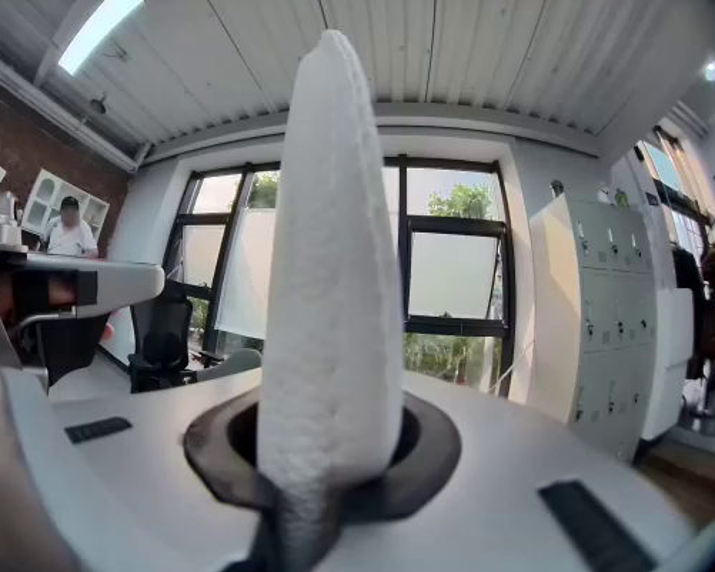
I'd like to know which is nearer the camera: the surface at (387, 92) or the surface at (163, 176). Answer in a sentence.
In the depth comparison of the surface at (387, 92) and the surface at (163, 176), the closer one is the surface at (387, 92).
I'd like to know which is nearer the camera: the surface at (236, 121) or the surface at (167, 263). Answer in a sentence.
In the depth comparison of the surface at (236, 121) and the surface at (167, 263), the closer one is the surface at (236, 121).
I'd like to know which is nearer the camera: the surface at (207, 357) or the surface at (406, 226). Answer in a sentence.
In the depth comparison of the surface at (207, 357) and the surface at (406, 226), the closer one is the surface at (207, 357).
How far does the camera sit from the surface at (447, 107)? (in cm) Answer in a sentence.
Measured from the camera, the surface at (447, 107) is 138 centimeters away.
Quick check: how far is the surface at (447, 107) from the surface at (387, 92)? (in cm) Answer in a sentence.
A string stretched from the surface at (447, 107) to the surface at (387, 92) would measure 51 centimeters.
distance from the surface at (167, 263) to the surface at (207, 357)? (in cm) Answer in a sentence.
Going straight from the surface at (167, 263) to the surface at (207, 357) covers 142 centimeters.
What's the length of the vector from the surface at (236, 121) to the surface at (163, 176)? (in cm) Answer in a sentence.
Going straight from the surface at (236, 121) to the surface at (163, 176) covers 117 centimeters.
